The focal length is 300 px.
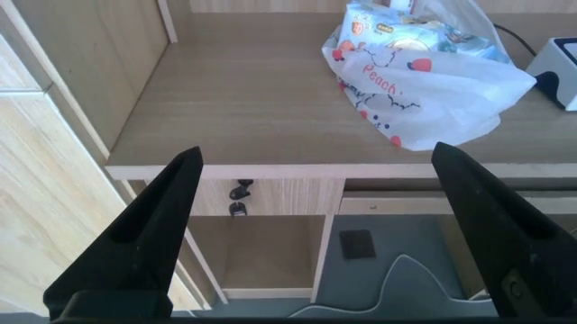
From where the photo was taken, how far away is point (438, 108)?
0.377m

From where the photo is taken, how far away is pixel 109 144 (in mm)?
389

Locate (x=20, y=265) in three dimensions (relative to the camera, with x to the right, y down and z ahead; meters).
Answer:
(-0.536, 0.190, 0.598)

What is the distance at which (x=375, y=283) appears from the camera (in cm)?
100.7

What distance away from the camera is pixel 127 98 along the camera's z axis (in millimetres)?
432

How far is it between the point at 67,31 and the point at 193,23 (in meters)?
0.359

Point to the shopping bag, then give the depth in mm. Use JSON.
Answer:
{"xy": [433, 90], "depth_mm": 378}

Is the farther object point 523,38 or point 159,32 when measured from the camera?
point 523,38

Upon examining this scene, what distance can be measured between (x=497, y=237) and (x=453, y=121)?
0.330 metres

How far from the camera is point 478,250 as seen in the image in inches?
3.84

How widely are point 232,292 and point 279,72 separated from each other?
0.671 meters

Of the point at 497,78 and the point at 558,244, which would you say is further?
the point at 497,78

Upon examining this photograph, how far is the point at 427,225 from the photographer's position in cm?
113.6

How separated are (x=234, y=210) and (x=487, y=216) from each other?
14.53 inches

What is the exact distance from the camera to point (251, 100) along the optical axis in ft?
1.532

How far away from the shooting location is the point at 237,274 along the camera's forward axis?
87.9 cm

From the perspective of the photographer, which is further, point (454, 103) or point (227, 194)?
point (227, 194)

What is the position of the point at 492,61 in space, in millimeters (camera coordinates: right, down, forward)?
(253, -135, 367)
